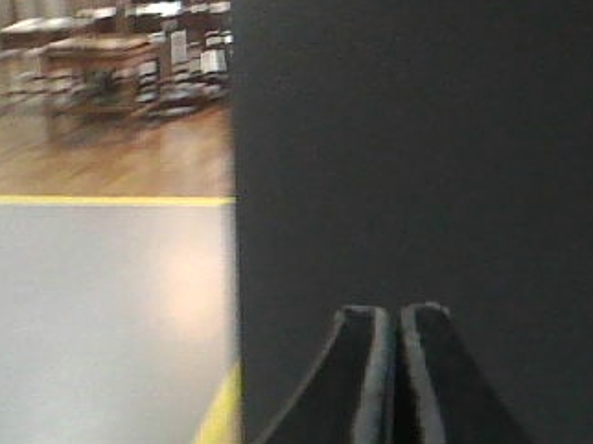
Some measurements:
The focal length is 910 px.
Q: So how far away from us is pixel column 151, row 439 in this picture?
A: 202.4 cm, roughly.
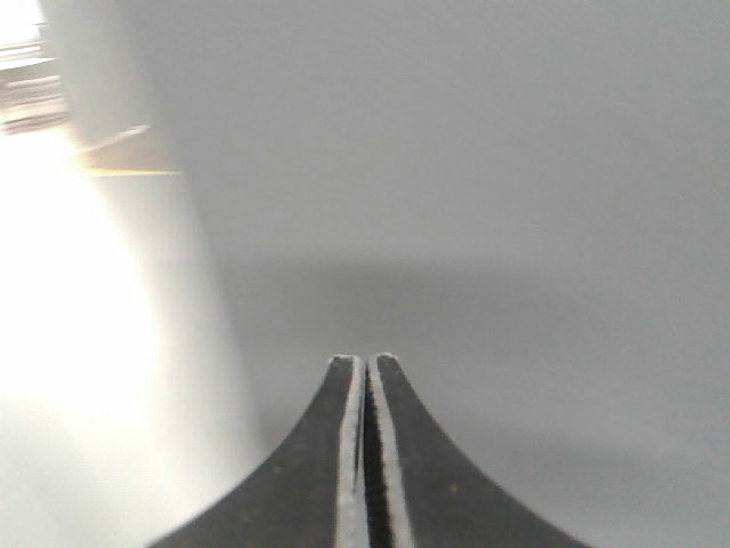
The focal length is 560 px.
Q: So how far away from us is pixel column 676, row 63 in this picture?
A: 17.1 cm, roughly.
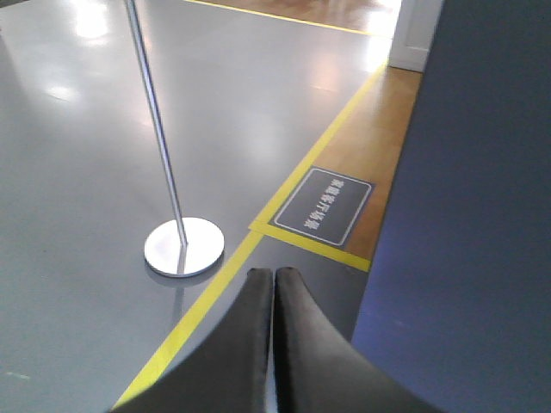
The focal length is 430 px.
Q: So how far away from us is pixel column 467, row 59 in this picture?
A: 41.8 cm, roughly.
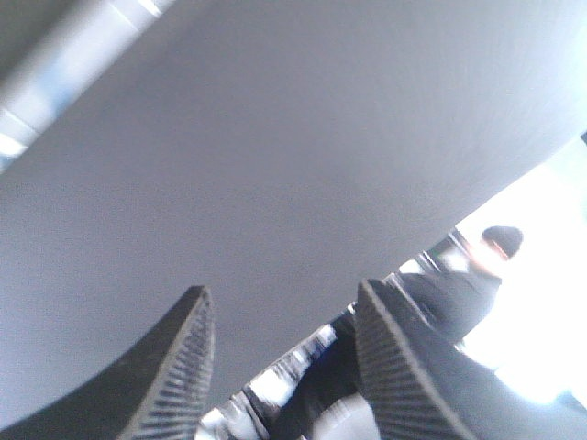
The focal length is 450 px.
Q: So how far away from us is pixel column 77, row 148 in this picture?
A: 29.2 cm, roughly.
